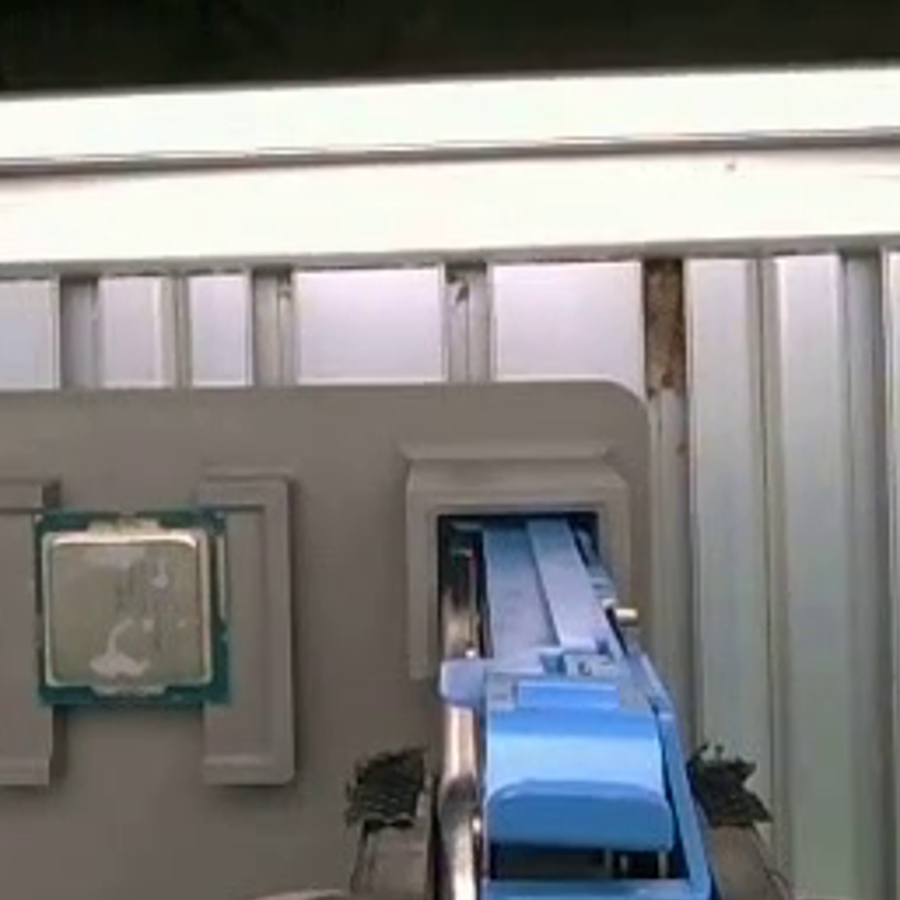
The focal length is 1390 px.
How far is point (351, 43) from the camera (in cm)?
111.2
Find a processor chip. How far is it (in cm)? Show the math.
Position in the image: (131, 579)
Opposite edges: (131, 516), (131, 702)
Span in the image = 702 - 516 = 186 px
Physical span: about 3.6 cm
Depth = focal length * physical span / span in the image = 1390 * 3.6 / 186 = 26.9 cm
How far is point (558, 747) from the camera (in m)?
0.138
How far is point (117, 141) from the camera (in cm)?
28.3
